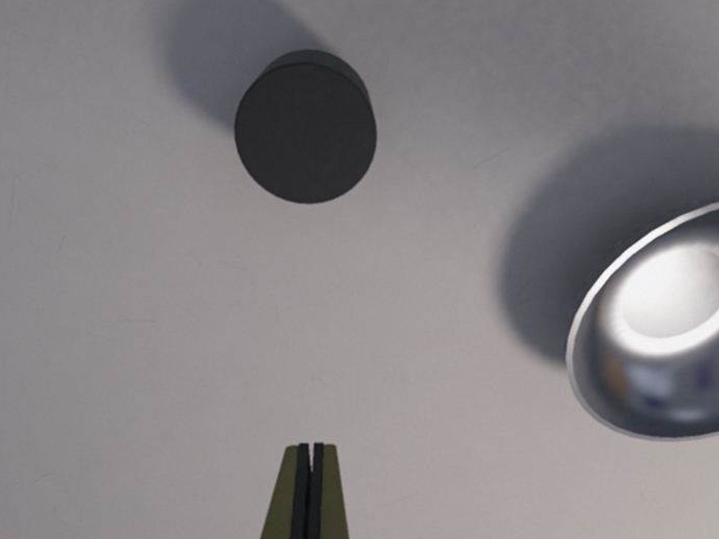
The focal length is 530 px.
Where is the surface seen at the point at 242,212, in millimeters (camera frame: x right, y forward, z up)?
(-57, 256, 28)

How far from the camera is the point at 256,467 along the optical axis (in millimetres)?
342

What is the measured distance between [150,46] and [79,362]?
179 millimetres

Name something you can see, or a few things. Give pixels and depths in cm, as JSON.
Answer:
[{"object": "cylinder", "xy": [306, 127], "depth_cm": 19.8}]

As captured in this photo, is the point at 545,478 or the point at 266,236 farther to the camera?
the point at 545,478

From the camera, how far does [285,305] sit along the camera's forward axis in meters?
0.283

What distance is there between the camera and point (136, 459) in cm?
33.6

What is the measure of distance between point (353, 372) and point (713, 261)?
19.9cm

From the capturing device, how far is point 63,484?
345mm

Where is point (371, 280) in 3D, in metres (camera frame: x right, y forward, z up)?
(0.006, 0.277, -0.006)

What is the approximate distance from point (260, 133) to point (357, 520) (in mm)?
287

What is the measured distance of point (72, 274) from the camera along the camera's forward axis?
10.63 inches

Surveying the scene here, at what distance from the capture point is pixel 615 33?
0.730ft

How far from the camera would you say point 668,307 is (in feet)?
0.939

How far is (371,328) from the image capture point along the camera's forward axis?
0.958ft

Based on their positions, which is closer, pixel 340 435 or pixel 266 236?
pixel 266 236

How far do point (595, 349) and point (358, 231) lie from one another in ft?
0.479

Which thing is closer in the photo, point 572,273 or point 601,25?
point 601,25
